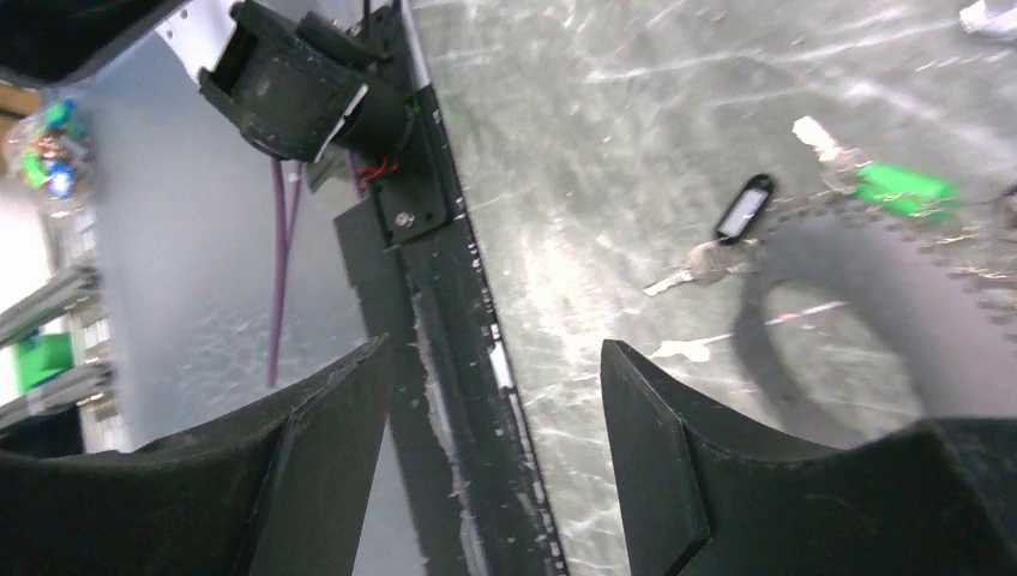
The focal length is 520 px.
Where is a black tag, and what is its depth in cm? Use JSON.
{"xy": [744, 207], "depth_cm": 31.9}
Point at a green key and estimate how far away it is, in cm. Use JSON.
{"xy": [906, 186], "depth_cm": 28.4}
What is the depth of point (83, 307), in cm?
64.2
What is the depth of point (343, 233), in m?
0.456
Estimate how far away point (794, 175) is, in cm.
30.8
